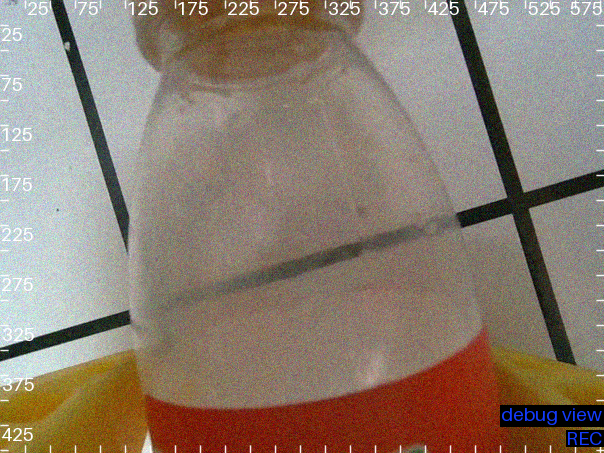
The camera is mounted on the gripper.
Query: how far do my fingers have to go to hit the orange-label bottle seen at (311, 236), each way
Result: Right 0.0 cm, up 3.3 cm, forward 0.8 cm.
